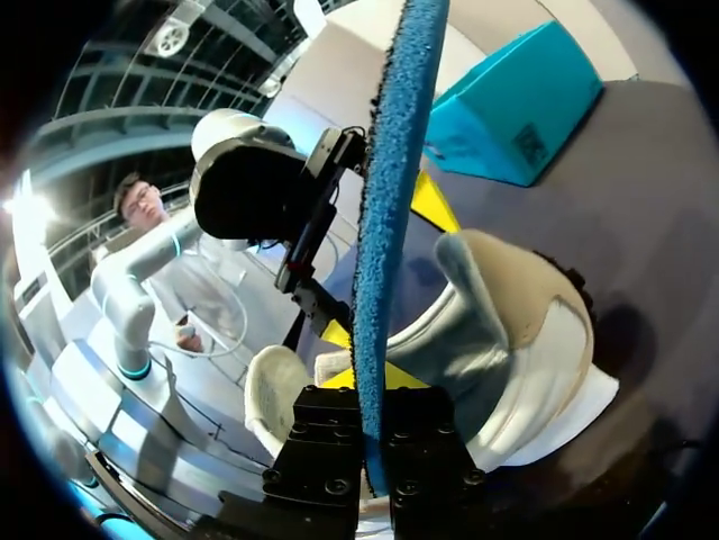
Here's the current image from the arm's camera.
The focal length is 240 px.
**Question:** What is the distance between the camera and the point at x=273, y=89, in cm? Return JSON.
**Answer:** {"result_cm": 435.7}

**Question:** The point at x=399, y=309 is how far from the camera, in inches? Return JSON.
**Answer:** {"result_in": 13.2}

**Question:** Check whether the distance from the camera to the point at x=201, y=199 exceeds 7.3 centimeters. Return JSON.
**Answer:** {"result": true}

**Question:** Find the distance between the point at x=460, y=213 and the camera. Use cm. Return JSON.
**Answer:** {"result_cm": 34.9}

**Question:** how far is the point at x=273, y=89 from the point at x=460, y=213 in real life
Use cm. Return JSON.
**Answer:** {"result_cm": 689.2}

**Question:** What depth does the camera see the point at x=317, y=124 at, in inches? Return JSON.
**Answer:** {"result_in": 59.0}

